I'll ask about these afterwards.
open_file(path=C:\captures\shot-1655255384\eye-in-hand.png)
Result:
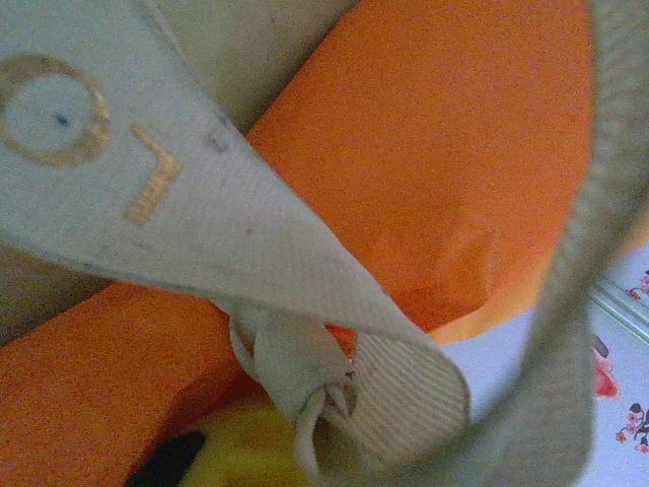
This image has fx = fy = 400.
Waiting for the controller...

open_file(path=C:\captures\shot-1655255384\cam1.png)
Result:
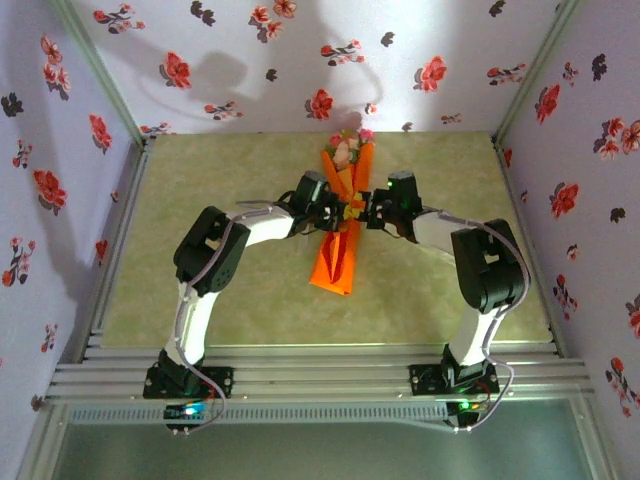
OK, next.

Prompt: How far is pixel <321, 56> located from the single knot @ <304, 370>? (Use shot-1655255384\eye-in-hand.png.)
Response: 6.6 cm

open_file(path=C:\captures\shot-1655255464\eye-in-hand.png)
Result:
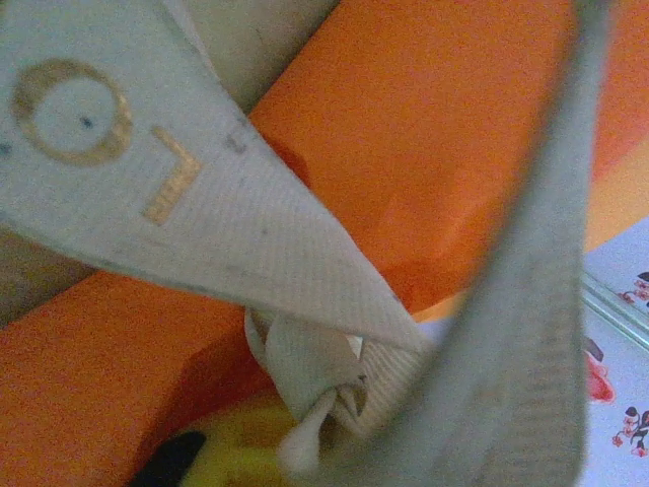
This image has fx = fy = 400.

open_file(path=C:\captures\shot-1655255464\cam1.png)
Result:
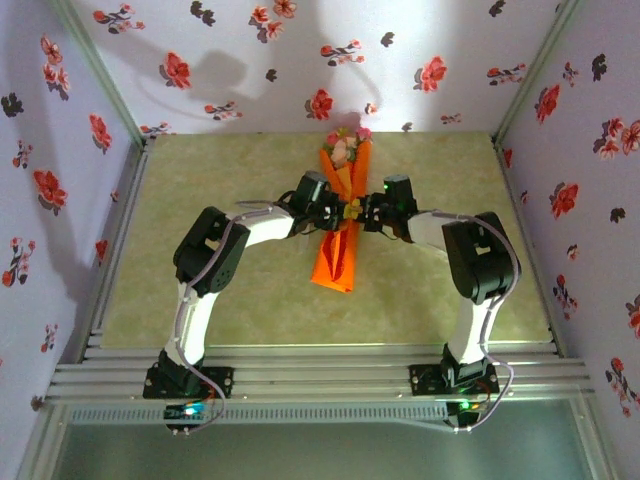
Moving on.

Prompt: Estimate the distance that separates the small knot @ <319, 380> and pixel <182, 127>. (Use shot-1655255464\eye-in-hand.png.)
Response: 4.9 cm

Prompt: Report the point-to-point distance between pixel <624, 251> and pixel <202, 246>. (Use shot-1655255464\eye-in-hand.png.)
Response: 58.2 cm

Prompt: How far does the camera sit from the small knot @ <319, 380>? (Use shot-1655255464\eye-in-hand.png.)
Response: 7.0 cm

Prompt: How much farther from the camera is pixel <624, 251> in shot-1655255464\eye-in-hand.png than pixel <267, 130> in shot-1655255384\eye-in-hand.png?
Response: 40.4 cm

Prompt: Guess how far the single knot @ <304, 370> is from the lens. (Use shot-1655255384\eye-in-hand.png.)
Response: 7.3 cm

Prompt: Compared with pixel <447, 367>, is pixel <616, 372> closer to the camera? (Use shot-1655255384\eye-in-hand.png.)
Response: no

